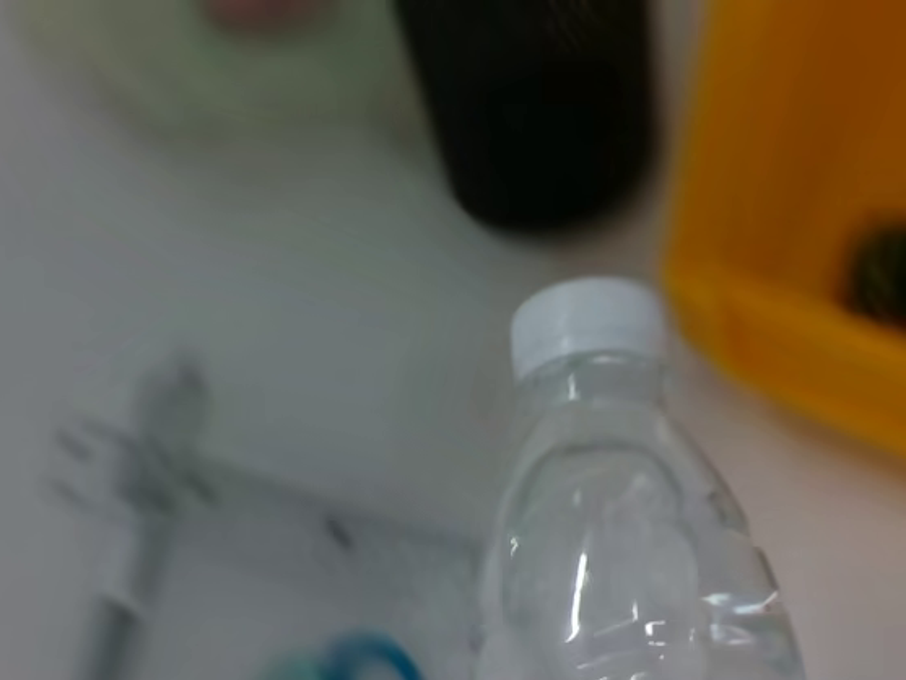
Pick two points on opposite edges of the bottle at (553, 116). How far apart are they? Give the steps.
Actual size ≈ 7.5 cm
Opposite edges: (430, 116), (653, 116)
Apparent size = 653 - 430 = 223 px
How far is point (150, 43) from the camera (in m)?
0.429
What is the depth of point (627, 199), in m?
0.338
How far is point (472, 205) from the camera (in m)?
0.344
